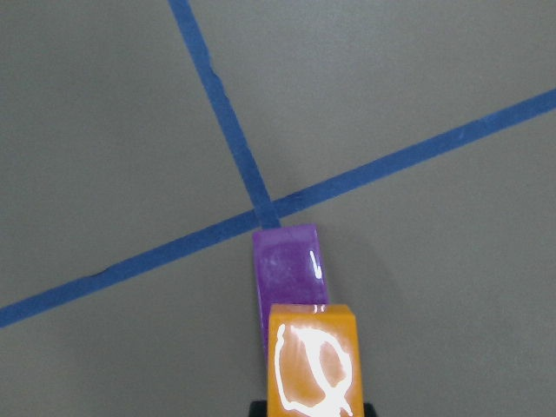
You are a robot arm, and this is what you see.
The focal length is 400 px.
viewer distance to the surface at x=82, y=212 (cm): 21.7
the surface at x=290, y=346 or the surface at x=68, y=234 farther away: surface at x=68, y=234
the surface at x=83, y=132 depth from viewpoint (cm): 21.8
range to the surface at x=393, y=43 (cm): 21.1
the surface at x=4, y=123 depth (from camera) (cm): 22.0
the surface at x=241, y=281 → the surface at x=290, y=346 length (cm): 8.0
